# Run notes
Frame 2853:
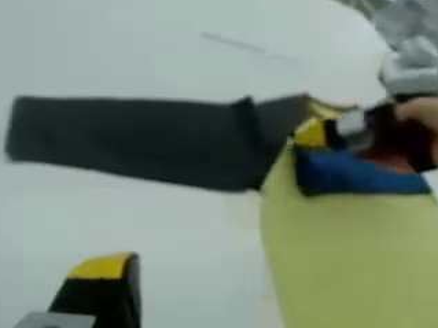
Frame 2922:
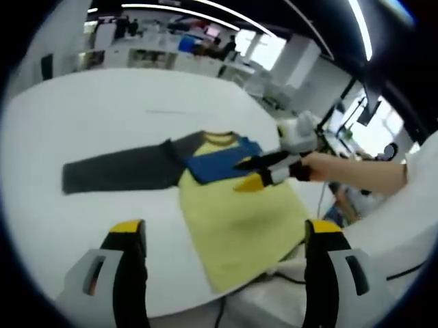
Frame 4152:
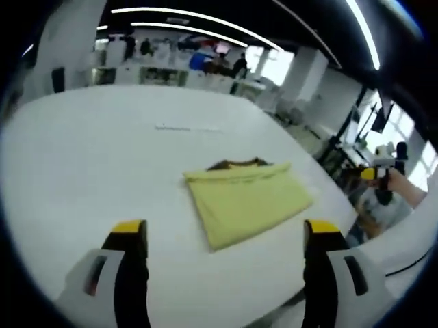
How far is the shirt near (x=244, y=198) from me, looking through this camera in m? 0.339 metres
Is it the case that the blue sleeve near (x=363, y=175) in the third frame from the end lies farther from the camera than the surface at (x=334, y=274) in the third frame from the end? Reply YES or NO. YES
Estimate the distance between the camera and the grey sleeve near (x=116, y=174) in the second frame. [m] 0.259 metres
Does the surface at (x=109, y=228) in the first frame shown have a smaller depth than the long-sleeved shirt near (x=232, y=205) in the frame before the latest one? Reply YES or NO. YES
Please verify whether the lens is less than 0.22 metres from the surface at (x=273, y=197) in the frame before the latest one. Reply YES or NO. NO
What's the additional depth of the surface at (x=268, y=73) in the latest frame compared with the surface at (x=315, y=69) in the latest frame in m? 2.262 metres
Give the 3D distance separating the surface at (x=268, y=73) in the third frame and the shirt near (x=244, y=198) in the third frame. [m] 6.431 metres
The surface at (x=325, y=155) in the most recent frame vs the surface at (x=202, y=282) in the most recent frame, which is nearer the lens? the surface at (x=202, y=282) in the most recent frame
